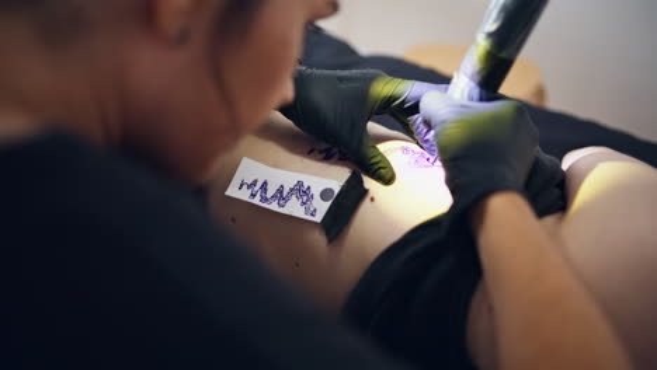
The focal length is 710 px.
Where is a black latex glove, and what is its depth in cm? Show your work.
Location: (353, 111)
Edges: (295, 98), (423, 128)
Span in the image = sqrt((423 - 295)**2 + (128 - 98)**2) = 131 px
Physical span ~ 14.0 cm
Depth = focal length * physical span / span in the image = 710 * 14.0 / 131 = 75.9 cm
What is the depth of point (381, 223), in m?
0.697
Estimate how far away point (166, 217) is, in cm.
42.3
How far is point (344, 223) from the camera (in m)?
0.699
